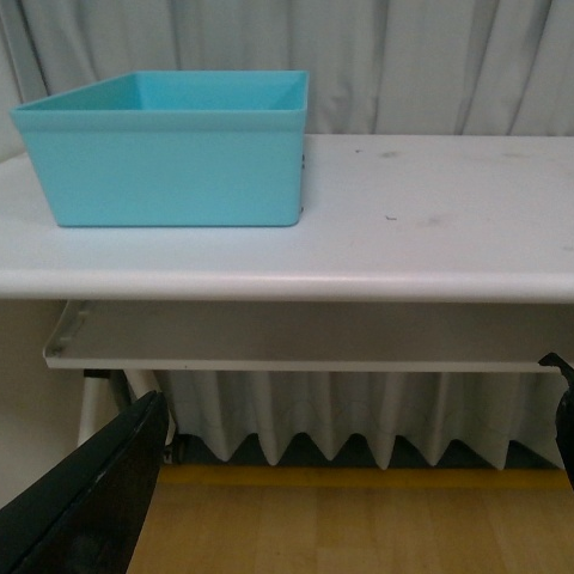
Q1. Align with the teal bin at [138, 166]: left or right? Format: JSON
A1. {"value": "left"}

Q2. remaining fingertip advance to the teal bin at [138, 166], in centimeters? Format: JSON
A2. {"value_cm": 35.1}

